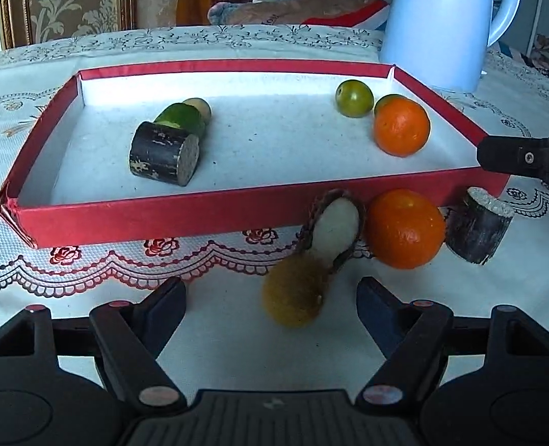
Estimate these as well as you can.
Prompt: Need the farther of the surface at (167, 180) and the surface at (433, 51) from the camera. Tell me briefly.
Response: The surface at (433, 51) is deeper.

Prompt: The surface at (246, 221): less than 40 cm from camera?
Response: yep

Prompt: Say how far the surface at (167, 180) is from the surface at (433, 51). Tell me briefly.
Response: ~38.2 cm

